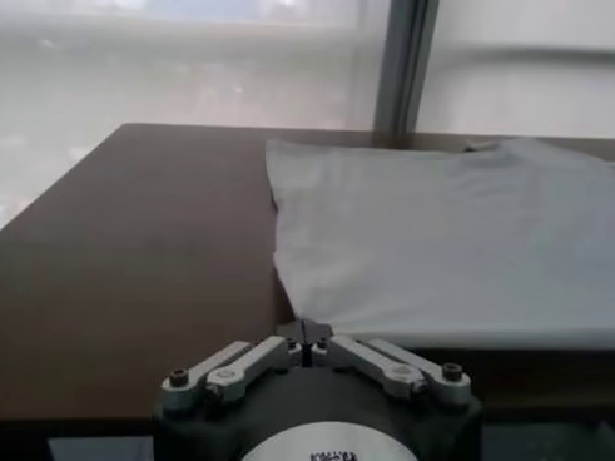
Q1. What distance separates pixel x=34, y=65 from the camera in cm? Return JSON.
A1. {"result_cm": 81.8}

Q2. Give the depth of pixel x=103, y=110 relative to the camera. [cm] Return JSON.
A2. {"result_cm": 87.5}

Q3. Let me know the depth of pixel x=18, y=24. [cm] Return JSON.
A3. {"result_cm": 77.9}

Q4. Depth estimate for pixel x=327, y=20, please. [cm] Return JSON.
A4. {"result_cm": 85.3}

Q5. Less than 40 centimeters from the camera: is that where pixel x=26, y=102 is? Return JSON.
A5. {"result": false}

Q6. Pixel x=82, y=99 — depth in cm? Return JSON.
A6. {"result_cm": 85.9}

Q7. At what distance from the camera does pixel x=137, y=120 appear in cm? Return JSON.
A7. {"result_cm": 89.6}

